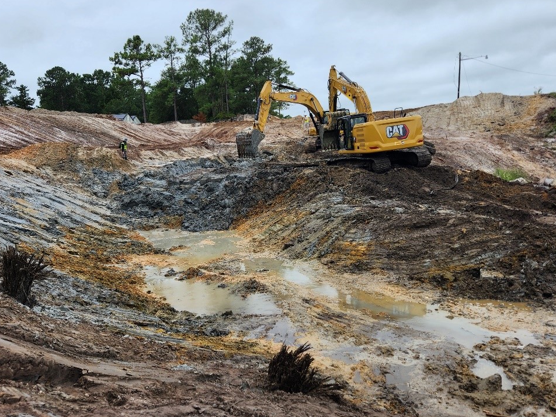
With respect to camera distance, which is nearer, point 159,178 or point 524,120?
point 159,178

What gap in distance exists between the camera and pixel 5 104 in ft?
158

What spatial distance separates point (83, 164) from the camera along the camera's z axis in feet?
63.3

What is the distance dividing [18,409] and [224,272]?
6.57 m

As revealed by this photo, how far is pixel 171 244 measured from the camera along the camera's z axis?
1223 centimetres

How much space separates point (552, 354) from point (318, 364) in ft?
9.26

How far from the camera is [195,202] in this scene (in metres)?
15.7

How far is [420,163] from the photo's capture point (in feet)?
52.1

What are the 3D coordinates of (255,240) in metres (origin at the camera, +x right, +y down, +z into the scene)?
(-0.61, 0.86, 11.88)

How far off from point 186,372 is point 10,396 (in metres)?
1.65

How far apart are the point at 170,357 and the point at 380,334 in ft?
9.62

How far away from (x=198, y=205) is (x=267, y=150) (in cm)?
1079

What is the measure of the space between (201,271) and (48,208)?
6068mm

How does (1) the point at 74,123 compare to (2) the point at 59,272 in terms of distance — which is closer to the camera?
(2) the point at 59,272

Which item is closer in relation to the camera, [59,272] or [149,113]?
[59,272]

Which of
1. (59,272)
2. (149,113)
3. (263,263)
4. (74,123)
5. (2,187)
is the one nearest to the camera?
(59,272)

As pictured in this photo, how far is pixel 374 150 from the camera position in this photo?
579 inches

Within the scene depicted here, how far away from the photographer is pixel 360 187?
515 inches

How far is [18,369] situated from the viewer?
3168 mm

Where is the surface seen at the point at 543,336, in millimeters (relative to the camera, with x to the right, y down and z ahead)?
(3472, 1670, 6041)

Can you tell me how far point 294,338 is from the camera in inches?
237

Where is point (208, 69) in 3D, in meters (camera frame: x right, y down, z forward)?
(-7.82, -15.63, 49.84)

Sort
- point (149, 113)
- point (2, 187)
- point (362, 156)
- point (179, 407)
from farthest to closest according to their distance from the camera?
1. point (149, 113)
2. point (362, 156)
3. point (2, 187)
4. point (179, 407)
